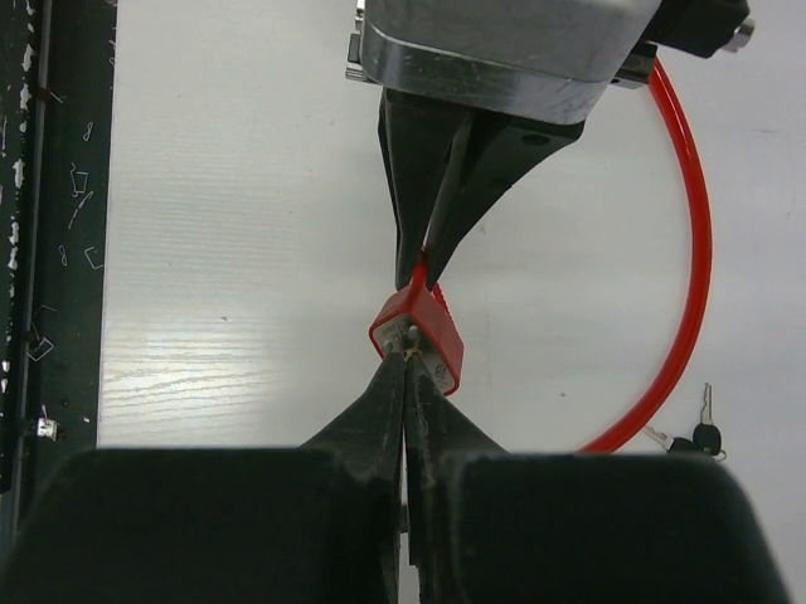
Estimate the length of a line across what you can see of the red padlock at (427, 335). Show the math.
Actual size: about 3.3 cm
Edges: (388, 299), (460, 365)
Size in the image = sqrt((460 - 388)^2 + (365 - 299)^2) = 98 px
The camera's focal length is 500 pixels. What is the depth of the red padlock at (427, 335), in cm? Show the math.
Distance = focal length * actual size / size in the image = 500 * 3.3 / 98 = 16.8 cm
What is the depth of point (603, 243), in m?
0.369
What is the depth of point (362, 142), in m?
0.331
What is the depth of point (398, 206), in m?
0.182
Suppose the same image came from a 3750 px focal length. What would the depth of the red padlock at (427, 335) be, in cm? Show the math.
Distance = focal length * actual size / size in the image = 3750 * 3.3 / 98 = 126.3 cm
